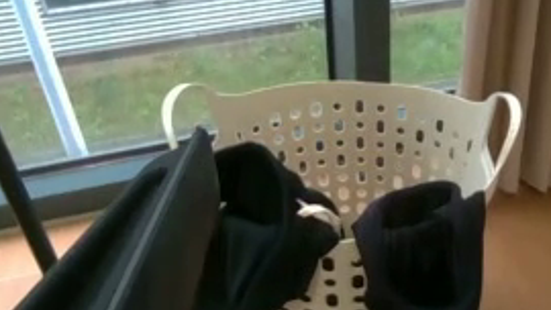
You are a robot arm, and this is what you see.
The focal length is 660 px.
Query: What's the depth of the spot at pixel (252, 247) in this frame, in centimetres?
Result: Around 76.0 centimetres.
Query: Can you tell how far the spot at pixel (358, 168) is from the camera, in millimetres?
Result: Around 1137 millimetres.
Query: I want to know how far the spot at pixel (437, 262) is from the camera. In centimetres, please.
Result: Around 75.2 centimetres.
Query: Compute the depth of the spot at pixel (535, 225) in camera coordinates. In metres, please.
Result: Around 1.183 metres.
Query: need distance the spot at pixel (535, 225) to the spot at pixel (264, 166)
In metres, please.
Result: Around 0.658 metres.
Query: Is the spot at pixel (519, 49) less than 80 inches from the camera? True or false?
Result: True.
